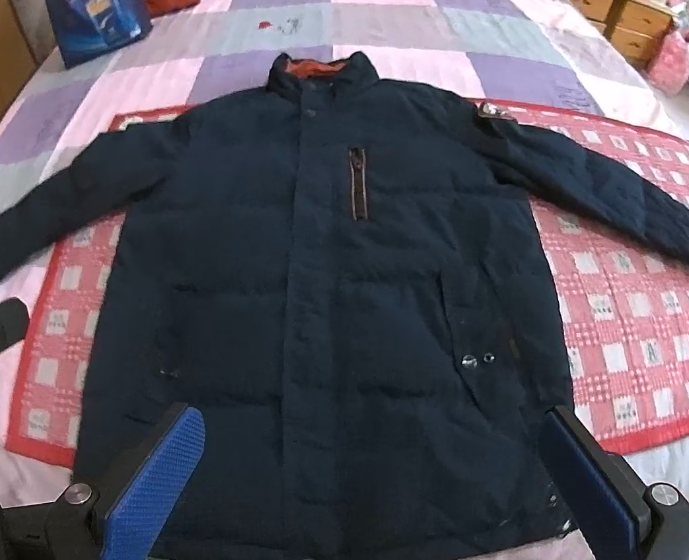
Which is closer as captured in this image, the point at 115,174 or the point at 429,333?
the point at 429,333

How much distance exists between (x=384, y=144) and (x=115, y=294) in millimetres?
438

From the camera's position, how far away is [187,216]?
517 millimetres

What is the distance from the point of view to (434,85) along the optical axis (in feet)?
2.561

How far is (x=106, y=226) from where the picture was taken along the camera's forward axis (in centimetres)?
52.9

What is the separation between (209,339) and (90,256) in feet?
0.825

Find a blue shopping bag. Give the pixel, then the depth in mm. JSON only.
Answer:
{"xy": [92, 1], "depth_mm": 750}

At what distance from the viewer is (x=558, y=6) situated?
1144 mm

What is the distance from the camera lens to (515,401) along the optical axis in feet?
1.272

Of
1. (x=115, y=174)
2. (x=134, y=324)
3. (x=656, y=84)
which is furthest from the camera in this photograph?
(x=656, y=84)

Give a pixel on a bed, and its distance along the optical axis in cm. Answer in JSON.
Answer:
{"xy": [386, 8], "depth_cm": 98.9}

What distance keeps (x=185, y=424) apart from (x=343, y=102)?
0.659 metres

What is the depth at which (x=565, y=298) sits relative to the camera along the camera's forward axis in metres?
0.472

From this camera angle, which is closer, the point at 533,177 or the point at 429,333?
the point at 429,333

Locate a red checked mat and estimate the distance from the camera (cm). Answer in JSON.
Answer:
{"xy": [670, 298], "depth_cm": 47.4}

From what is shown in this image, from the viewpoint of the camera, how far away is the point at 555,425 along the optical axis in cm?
9.4

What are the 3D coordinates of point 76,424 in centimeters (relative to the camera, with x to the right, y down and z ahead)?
(-32.3, 16.8, 38.4)

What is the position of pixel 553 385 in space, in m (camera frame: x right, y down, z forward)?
(0.230, 0.116, 0.394)

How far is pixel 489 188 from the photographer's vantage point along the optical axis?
21.66 inches

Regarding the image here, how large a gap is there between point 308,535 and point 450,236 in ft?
1.253
